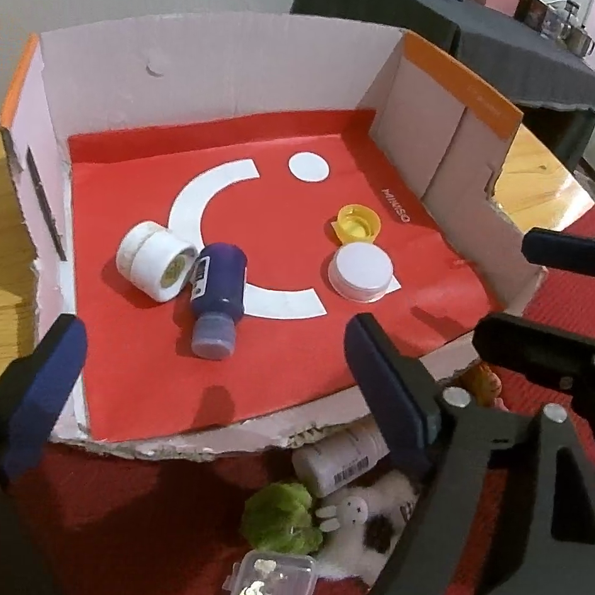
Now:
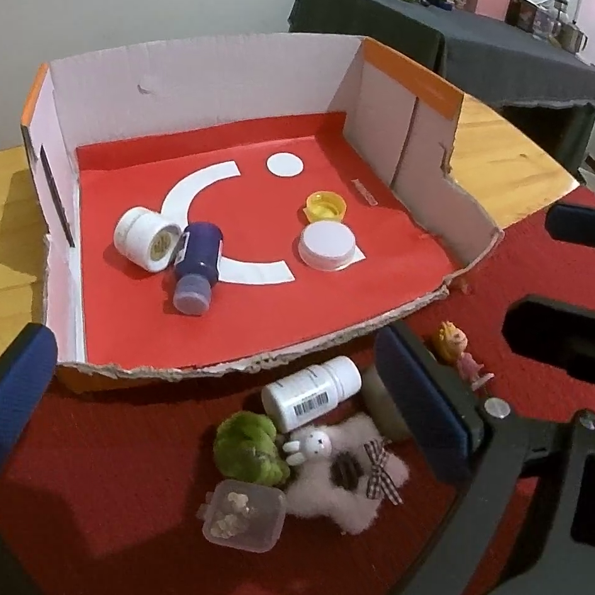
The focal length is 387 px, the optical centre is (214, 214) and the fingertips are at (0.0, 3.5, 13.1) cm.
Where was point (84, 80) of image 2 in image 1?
[81, 56]
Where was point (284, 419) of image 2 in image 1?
[319, 484]
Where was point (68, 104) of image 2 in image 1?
[60, 84]
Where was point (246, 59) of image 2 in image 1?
[274, 42]
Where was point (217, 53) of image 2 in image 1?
[241, 32]
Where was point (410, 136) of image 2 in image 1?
[451, 149]
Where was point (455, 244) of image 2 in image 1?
[491, 274]
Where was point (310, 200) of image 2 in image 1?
[341, 215]
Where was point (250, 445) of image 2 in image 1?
[284, 521]
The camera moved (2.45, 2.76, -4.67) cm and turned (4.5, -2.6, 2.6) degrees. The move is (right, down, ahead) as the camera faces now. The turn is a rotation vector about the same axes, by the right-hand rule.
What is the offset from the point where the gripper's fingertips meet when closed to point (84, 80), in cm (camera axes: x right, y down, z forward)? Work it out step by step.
Match in image 1: (81, 56)
Lens distortion: large, but it mostly cancels out here
With the camera's turn undone = (81, 56) rotated by (-4.5, 2.6, -2.6) degrees = (98, 98)
Disparity in y = 98 − 80 = 18 px
Pixels from centre = 98 − 214 = -116 px
Depth = (focal length × move down − pixels from centre × move ahead) ÷ disparity = (387 × 2.76 − (-116) × (-4.67)) ÷ 18 = (1068.12 − 541.72) ÷ 18 = 526.4 ÷ 18 = 29.2 cm
Right of the camera ≈ -10.8 cm
Down from the camera ≈ -11.0 cm
Offset = (right, down, depth) − fingertips = (-10.8, -11.0, 29.2) − (0.0, 3.5, 13.1) = (-10.8, -14.5, 16.1) cm
Between the fingers? no
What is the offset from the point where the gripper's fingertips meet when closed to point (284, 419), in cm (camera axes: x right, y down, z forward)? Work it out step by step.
Match in image 1: (319, 484)
Lens distortion: too large to triangulate
Estimated depth ≈ 17.0 cm
Right of the camera ≈ 3.4 cm
Down from the camera ≈ 10.1 cm
Offset = (right, down, depth) − fingertips = (3.4, 10.1, 17.0) − (0.0, 3.5, 13.1) = (3.4, 6.6, 3.9) cm
Between the fingers? no
